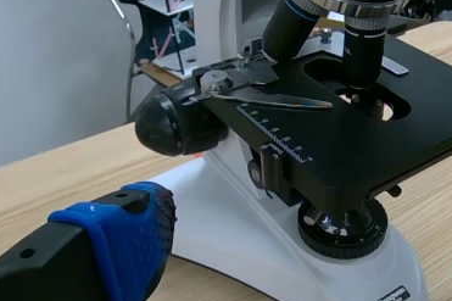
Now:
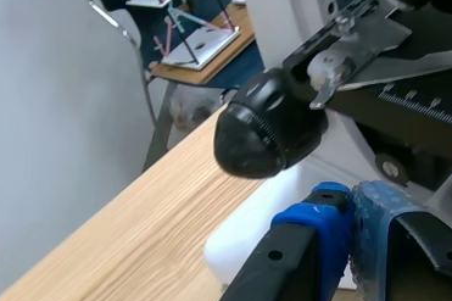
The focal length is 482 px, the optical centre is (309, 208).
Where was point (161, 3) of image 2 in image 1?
[168, 11]
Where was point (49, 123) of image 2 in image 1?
[27, 79]
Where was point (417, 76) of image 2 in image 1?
[263, 103]
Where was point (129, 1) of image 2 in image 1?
[141, 1]
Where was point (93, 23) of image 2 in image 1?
[101, 9]
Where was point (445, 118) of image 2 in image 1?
[264, 130]
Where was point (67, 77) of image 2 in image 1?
[61, 45]
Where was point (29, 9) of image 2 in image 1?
out of view
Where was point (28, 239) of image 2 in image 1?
out of view
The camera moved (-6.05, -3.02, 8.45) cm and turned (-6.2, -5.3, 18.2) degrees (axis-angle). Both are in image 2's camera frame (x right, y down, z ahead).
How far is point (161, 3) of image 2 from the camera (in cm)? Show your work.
Same point in image 1: (168, 11)
Lens distortion: small
With the camera's turn undone = (168, 11) rotated by (6.2, 5.3, -18.2) degrees = (146, 4)
Parallax in x = 146 - 161 = -15 px
Pixels from centre = 146 - 309 = -163 px
Depth = (focal length · move right - pixels from centre · move ahead) / parallax = (482 · (-6.05) - (-163) · 8.45) / (-15) = (-2916.1 - (-1377.35)) / (-15) = -1538.75 / (-15) = 102.6 cm
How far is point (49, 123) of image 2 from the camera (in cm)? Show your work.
Same point in image 1: (27, 79)
Lens distortion: small
With the camera's turn undone = (27, 79) rotated by (6.2, 5.3, -18.2) degrees = (45, 117)
Parallax in y = 117 - 123 = -6 px, too small to triangulate
Estimated depth ≈ 121.4 cm
